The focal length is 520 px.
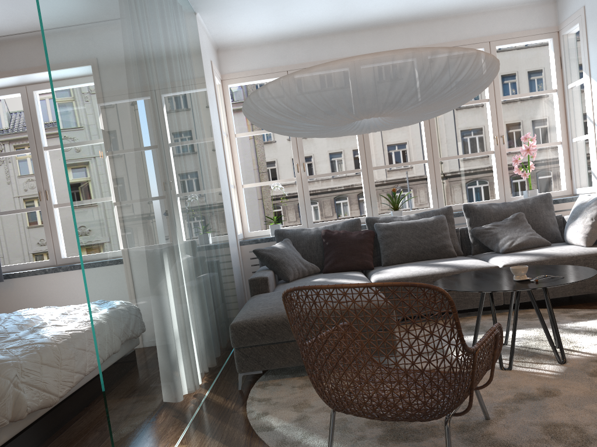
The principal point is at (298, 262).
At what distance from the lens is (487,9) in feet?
17.0

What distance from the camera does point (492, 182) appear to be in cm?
5136

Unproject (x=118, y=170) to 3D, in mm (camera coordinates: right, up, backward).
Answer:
(-725, 369, -2078)

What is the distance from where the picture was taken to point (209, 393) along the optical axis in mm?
3062

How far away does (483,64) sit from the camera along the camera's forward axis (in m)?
2.53

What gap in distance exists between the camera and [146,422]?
79.4 inches

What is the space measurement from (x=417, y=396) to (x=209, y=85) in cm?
367

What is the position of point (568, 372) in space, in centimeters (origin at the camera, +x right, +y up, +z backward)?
(136, -55, -259)

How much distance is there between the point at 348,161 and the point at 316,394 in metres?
58.3

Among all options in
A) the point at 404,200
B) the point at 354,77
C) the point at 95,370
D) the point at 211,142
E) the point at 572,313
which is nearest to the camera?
the point at 354,77

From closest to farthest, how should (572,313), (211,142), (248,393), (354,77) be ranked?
(354,77) < (248,393) < (572,313) < (211,142)

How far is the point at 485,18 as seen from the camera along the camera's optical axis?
521 cm

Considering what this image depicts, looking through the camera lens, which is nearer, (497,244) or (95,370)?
(95,370)

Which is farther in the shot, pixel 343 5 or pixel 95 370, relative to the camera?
pixel 343 5

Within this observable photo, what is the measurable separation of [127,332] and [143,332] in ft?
0.57

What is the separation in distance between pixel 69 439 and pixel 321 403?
1.29 m

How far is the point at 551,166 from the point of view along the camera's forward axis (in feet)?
160

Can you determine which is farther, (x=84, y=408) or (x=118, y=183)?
(x=84, y=408)

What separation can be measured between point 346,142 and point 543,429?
194 ft

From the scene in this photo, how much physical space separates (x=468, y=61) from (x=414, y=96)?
11.3 inches

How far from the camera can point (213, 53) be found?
16.7 feet

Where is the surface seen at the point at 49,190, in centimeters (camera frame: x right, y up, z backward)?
(-230, 67, -475)

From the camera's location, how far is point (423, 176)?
185ft
